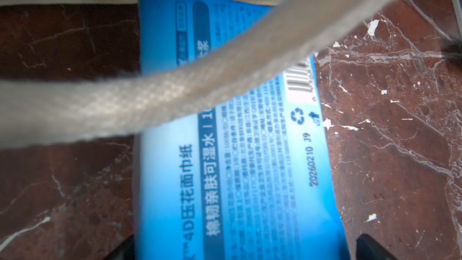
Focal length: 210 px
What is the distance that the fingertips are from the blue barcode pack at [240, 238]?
The fingertips are 18 mm from the blue barcode pack at [240, 238].
